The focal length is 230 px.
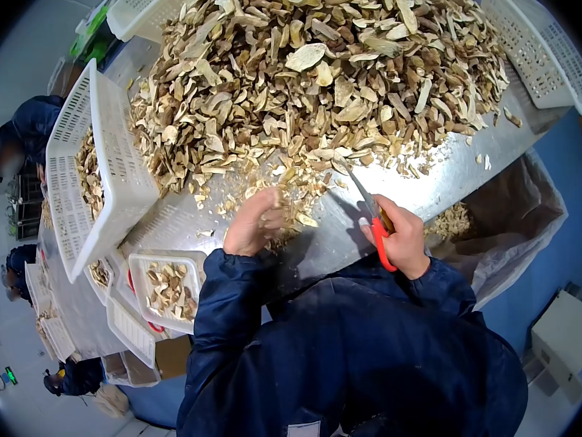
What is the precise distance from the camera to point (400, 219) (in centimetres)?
28.6

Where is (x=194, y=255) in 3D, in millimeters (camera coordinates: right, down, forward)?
(-221, 83, 477)

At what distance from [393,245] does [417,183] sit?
0.140 m

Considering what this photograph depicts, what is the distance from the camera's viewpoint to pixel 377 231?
29.9 centimetres

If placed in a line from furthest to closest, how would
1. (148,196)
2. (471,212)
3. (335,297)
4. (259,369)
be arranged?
1. (471,212)
2. (148,196)
3. (335,297)
4. (259,369)

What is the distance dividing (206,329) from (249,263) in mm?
153

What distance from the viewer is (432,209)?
0.354 meters

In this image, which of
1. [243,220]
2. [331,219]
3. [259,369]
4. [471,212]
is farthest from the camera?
[471,212]

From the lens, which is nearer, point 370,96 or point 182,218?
point 370,96

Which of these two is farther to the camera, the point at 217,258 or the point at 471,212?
the point at 471,212

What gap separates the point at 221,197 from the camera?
441 mm

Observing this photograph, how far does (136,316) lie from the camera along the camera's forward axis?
1.823ft

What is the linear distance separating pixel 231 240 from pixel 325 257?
0.176 metres

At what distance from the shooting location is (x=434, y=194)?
0.348 metres

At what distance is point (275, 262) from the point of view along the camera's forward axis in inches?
16.97

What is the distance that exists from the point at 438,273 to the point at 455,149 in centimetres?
23.7

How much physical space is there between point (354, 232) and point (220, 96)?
0.326m

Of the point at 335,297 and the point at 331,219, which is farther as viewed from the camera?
the point at 331,219

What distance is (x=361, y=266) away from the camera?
421 millimetres

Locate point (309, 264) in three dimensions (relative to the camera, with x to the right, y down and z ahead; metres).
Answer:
(0.035, 0.086, 0.413)

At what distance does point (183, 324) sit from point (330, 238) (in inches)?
17.98

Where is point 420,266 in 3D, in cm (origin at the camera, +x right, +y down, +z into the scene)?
(19.9, 7.1, 29.8)

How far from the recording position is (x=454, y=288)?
27.9 cm
